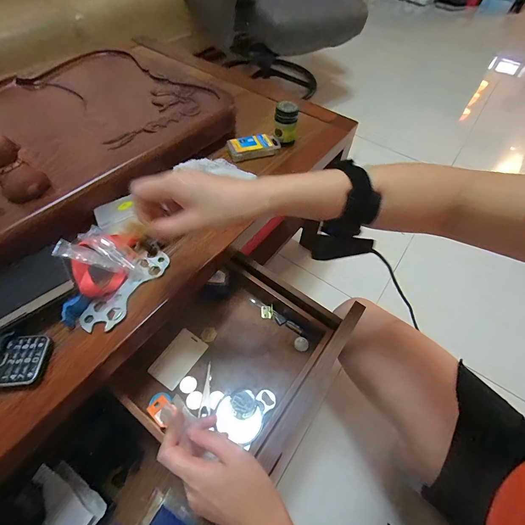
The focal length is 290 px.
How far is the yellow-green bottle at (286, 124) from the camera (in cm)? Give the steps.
Edges: (287, 100), (282, 147)
Real span across the line of sight: about 8.7 cm
Apparent span = sqrt((287 - 282)^2 + (147 - 100)^2) = 47 px
Depth = focal length * real span / apparent span = 290 * 8.7 / 47 = 53.7 cm
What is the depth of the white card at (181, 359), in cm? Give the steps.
Edges: (196, 336), (158, 382)
Real span across the line of sight: about 9.5 cm
Apparent span = sqrt((196 - 158)^2 + (382 - 336)^2) = 60 px
Depth = focal length * real span / apparent span = 290 * 9.5 / 60 = 45.9 cm
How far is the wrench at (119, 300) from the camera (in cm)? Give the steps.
Edges: (83, 330), (169, 258)
Real span across the line of sight: about 13.9 cm
Apparent span = sqrt((169 - 83)^2 + (330 - 258)^2) = 112 px
Depth = focal length * real span / apparent span = 290 * 13.9 / 112 = 36.0 cm
